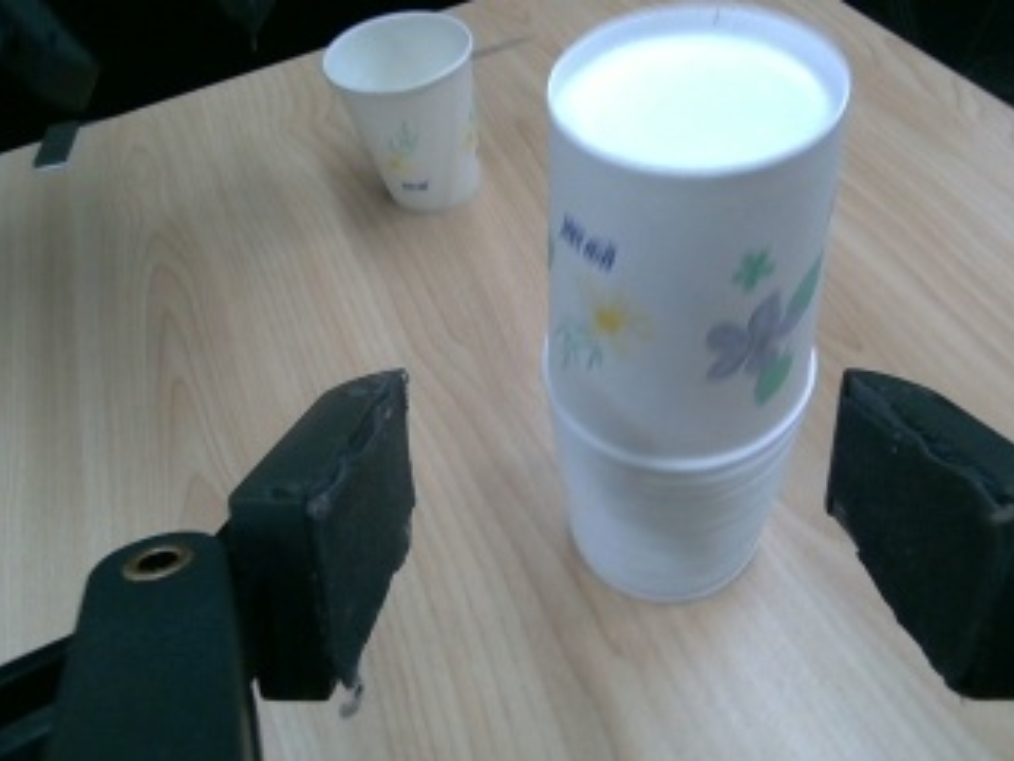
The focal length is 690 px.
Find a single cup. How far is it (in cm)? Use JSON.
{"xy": [407, 109], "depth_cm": 32.0}
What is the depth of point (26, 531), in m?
0.288
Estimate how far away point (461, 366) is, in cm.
31.9
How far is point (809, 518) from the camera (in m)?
0.262
